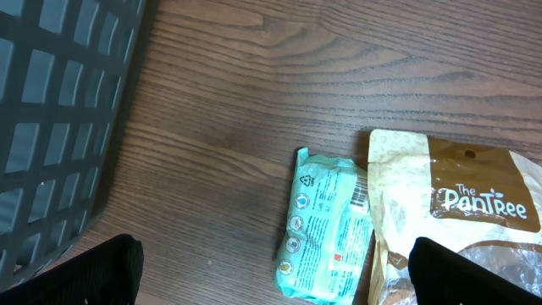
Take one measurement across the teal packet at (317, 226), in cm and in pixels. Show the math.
True size ≈ 7.0 cm
Opposite edges: (287, 221), (369, 237)
Apparent size = √((369 - 287)² + (237 - 221)²) = 84 px
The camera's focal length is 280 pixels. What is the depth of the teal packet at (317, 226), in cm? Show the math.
Distance from the camera = focal length × true size / apparent size = 280 × 7.0 / 84 = 23.3 cm
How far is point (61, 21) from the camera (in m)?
0.14
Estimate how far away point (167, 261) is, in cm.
26.7
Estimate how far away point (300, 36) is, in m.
0.24
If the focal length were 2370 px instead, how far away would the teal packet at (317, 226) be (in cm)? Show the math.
Distance from the camera = focal length × true size / apparent size = 2370 × 7.0 / 84 = 197.5 cm
